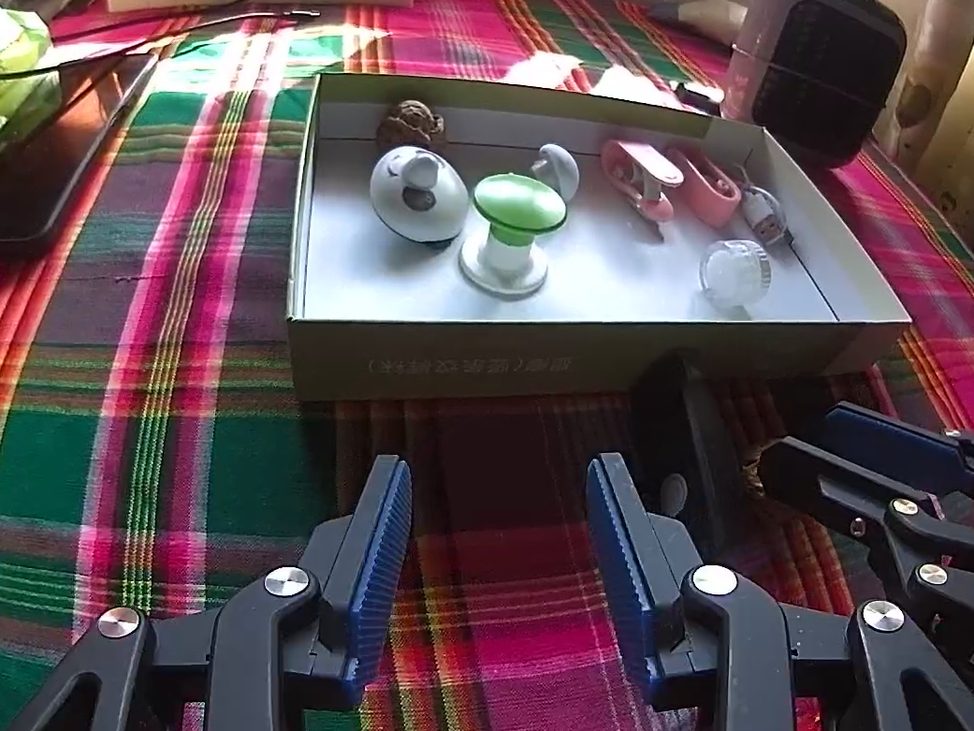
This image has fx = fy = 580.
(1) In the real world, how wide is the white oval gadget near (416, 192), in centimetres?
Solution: 3.9 cm
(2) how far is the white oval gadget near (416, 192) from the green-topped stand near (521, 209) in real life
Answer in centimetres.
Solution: 4.1 cm
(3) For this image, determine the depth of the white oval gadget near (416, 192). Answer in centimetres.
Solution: 20.5 cm
